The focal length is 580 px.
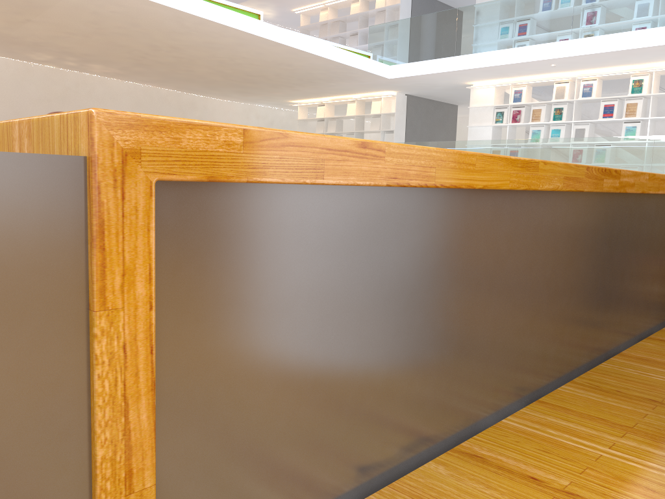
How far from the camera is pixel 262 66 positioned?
9808mm

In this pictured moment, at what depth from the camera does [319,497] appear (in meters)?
0.63

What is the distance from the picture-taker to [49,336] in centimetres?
40

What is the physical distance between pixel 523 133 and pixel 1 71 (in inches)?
435

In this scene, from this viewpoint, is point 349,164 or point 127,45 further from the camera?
point 127,45

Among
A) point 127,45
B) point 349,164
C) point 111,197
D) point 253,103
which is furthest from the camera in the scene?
point 253,103

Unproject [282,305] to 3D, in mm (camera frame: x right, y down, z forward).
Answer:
(-49, 54, 560)

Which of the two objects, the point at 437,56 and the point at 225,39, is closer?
the point at 225,39

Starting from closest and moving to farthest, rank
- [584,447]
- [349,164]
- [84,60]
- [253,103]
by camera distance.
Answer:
1. [349,164]
2. [584,447]
3. [84,60]
4. [253,103]

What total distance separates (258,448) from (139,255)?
235mm

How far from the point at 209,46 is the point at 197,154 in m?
9.09

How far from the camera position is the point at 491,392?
90 cm

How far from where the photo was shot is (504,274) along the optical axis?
0.89 metres

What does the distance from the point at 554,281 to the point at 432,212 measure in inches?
16.4

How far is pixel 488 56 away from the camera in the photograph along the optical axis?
28.2ft

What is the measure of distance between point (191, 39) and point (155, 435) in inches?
353

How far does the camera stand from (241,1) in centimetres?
1252

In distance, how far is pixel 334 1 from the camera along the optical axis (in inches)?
476

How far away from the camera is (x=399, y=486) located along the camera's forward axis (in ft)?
2.29

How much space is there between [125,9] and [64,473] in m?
8.13

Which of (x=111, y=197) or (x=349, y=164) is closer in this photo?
(x=111, y=197)

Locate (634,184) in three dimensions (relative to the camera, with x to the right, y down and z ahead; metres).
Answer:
(0.67, -0.14, 1.27)

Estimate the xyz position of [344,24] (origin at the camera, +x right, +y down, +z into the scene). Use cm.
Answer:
(26, -485, 1240)
